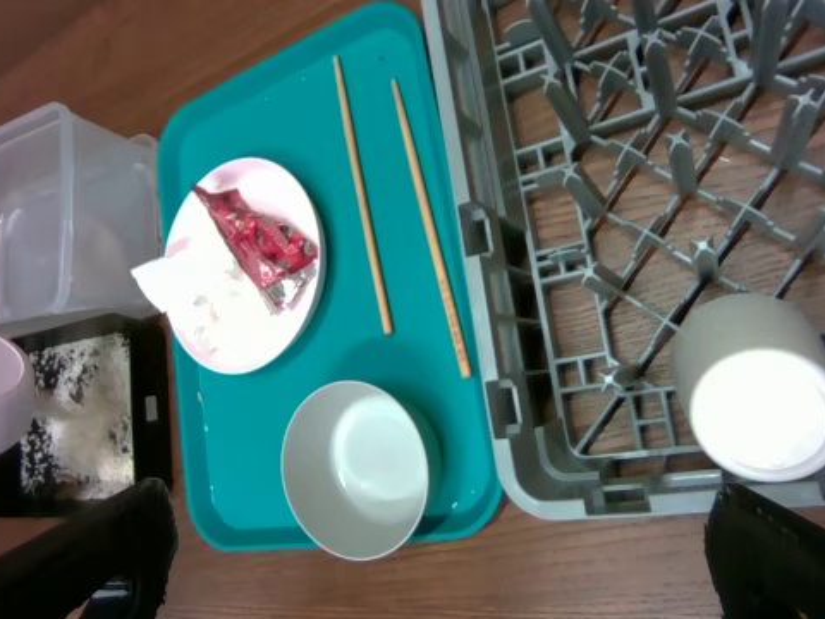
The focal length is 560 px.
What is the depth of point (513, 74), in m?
0.391
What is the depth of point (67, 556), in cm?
6.9
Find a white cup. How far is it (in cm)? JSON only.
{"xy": [758, 386], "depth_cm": 20.5}
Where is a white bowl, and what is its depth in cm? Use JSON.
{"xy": [358, 465], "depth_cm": 42.6}
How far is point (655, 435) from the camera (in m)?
0.330
